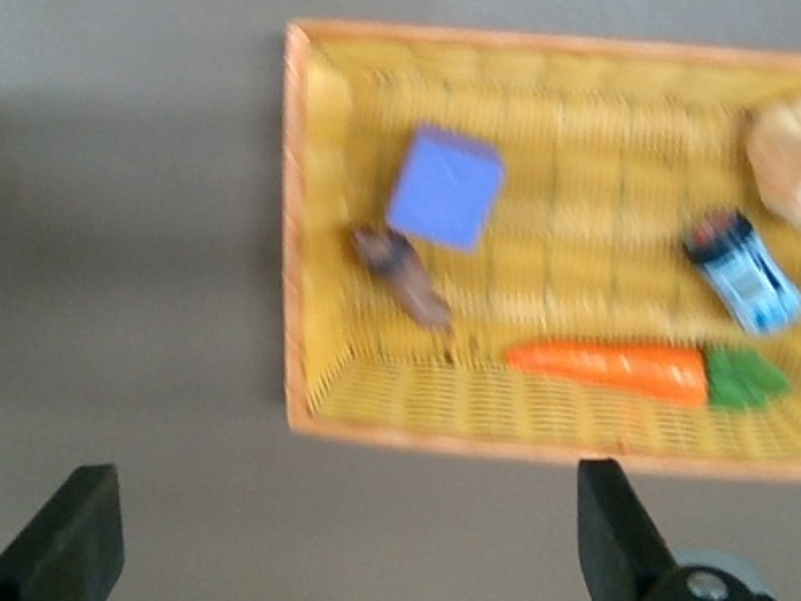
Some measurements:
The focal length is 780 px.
Would a person facing the camera see the orange carrot to the right of the purple cube seen at <449, 181>?
Answer: No.
If this photo were mirrored by mistake, on which side of the purple cube seen at <449, 181> would the orange carrot appear, left or right?
Answer: Left.
In a largest-first ranking, would it be wrong to place the basket seen at <614, 135> behind the purple cube seen at <449, 181>?
Answer: Yes.
